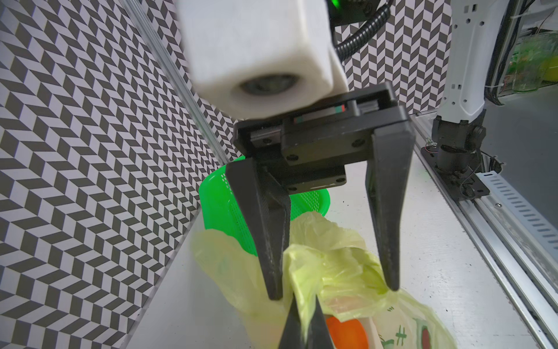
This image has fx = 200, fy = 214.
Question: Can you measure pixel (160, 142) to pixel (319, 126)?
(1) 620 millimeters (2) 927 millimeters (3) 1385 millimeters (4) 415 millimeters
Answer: 1

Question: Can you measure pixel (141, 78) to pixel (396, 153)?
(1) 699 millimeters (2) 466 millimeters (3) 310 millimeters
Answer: 1

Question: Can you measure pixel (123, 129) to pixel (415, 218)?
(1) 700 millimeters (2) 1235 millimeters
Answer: 1

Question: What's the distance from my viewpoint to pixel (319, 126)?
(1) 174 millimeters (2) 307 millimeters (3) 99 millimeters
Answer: 3

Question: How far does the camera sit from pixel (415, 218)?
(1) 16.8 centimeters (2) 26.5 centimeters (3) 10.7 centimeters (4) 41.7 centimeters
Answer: 4

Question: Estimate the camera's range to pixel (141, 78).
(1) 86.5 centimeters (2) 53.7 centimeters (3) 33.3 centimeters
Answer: 2

